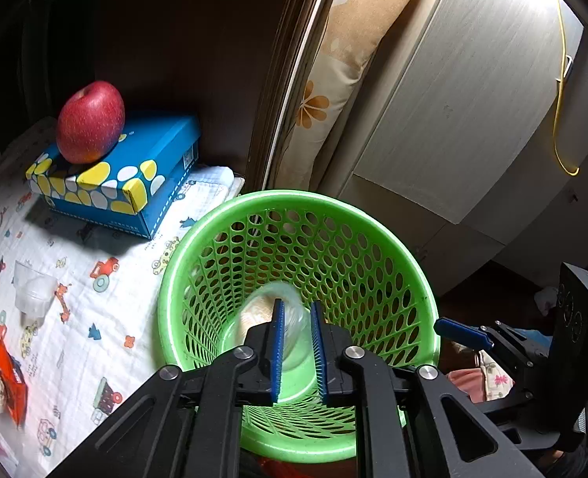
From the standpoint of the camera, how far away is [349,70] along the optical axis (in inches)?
17.62

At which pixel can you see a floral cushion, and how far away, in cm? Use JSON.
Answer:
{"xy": [334, 77], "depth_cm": 46.6}

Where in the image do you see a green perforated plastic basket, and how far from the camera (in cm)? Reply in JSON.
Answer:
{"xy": [373, 231], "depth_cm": 28.1}

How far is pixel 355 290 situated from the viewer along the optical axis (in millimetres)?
337

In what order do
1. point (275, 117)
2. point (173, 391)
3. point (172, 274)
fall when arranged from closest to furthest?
point (173, 391), point (172, 274), point (275, 117)

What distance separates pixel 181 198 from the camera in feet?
0.96

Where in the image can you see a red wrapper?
[10, 383]

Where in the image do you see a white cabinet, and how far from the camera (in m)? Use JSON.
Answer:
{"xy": [471, 116], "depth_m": 0.372}

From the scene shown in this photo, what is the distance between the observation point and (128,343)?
6.76 inches

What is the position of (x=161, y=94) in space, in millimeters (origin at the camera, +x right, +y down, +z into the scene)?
(-182, -201, 254)

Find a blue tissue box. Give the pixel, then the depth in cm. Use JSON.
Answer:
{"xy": [137, 168], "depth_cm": 19.0}

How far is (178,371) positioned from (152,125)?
28.8 centimetres

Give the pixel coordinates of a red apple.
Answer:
[91,121]

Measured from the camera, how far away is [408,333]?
0.24 metres

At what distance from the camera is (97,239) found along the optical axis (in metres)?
0.23

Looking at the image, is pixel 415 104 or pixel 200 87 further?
pixel 415 104

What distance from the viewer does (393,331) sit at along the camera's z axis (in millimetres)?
266

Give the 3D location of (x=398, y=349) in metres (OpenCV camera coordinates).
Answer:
(0.122, 0.127, 0.241)

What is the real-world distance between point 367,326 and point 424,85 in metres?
0.47

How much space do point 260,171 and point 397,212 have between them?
0.44 meters

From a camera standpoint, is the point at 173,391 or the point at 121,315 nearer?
the point at 173,391

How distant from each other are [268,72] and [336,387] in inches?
11.60

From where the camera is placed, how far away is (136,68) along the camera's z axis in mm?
220
